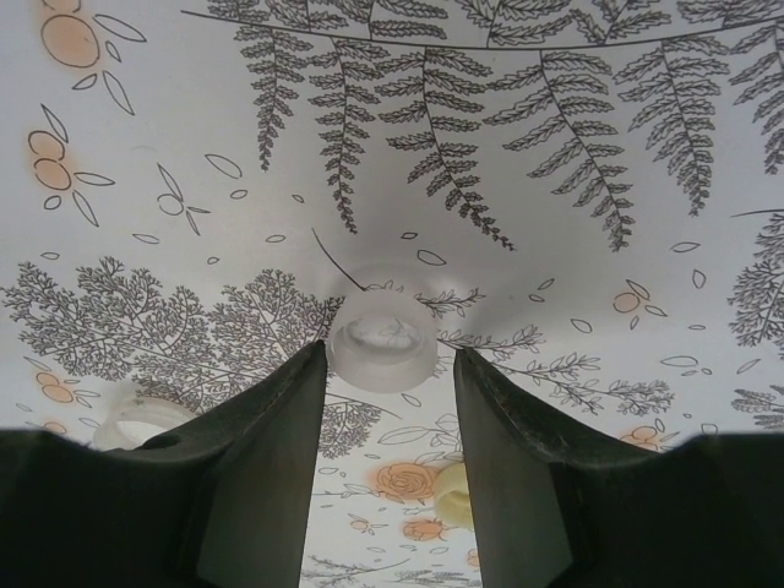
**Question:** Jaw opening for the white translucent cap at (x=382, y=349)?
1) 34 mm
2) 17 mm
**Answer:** 1

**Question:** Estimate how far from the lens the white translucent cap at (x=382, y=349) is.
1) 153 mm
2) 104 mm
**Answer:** 1

